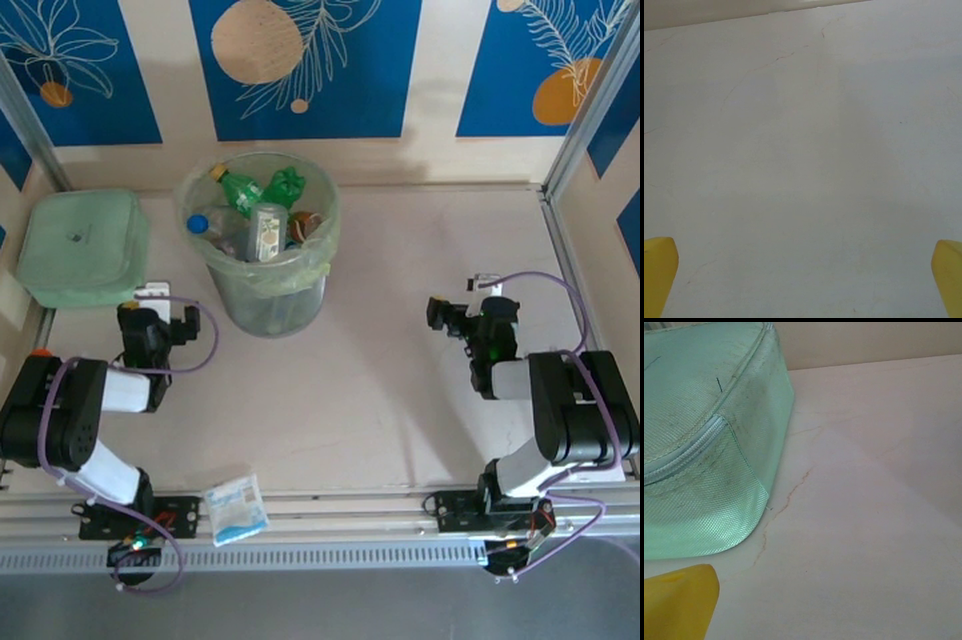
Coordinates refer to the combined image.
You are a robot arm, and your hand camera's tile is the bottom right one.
1. What horizontal-and-vertical displacement aligns the gripper with the mint zipped box at pixel 696,454? Answer in a sentence.
Before approaching the mint zipped box at pixel 696,454, the arm must first move 8.2 centimetres left and 2.4 centimetres up.
2. How much does the wrist need to advance for the fingertips to be even with the mint zipped box at pixel 696,454? Answer in a sentence.
Depth-wise, along the approach, the mint zipped box at pixel 696,454 lies in front of the fingers by 6.4 centimetres.
